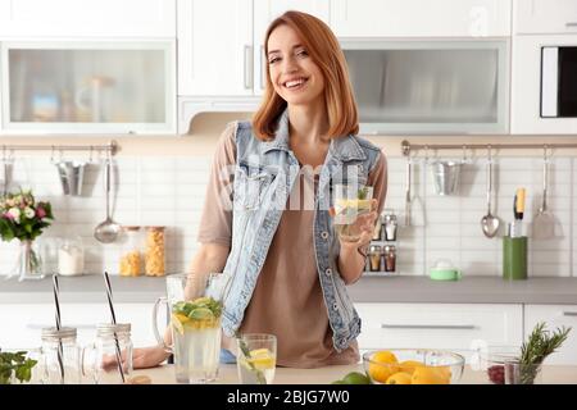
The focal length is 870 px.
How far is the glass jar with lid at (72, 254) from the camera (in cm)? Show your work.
Edges: (70, 238), (70, 276)
Physical size: about 15.7 cm
Size in pixels = 276 - 238 = 38 px
Depth = focal length * physical size / size in pixels = 870 * 15.7 / 38 = 359.4 cm
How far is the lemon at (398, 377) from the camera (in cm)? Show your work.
Edges: (386, 380), (411, 380)
Physical size: about 3.6 cm
Size in pixels = 411 - 386 = 25 px
Depth = focal length * physical size / size in pixels = 870 * 3.6 / 25 = 125.3 cm
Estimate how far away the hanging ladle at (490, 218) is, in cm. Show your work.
Edges: (490, 145), (490, 238)
Physical size: about 39.6 cm
Size in pixels = 238 - 145 = 93 px
Depth = focal length * physical size / size in pixels = 870 * 39.6 / 93 = 370.5 cm
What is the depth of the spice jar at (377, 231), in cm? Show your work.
Edges: (379, 219), (376, 241)
Physical size: about 9.4 cm
Size in pixels = sqrt((379 - 376)^2 + (241 - 219)^2) = 22 px
Depth = focal length * physical size / size in pixels = 870 * 9.4 / 22 = 371.7 cm
